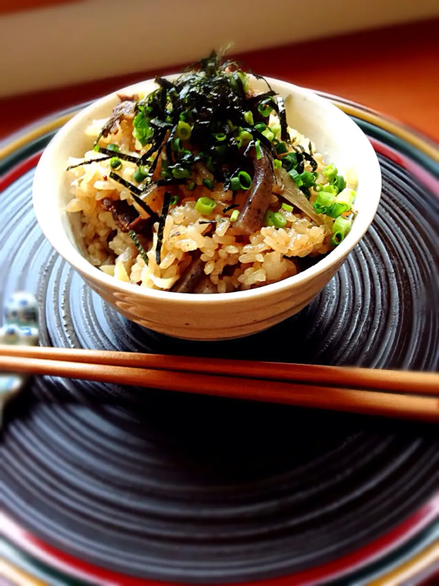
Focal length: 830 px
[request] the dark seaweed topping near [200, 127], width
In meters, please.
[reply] approximately 0.065 meters
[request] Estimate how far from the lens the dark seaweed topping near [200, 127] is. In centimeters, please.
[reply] approximately 28.7 centimeters
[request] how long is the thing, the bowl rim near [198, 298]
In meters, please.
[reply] approximately 0.109 meters
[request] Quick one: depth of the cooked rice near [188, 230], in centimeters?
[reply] approximately 27.6 centimeters
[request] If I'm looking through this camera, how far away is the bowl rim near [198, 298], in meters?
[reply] approximately 0.253 meters
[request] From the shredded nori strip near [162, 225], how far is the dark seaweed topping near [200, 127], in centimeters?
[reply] approximately 3.8 centimeters
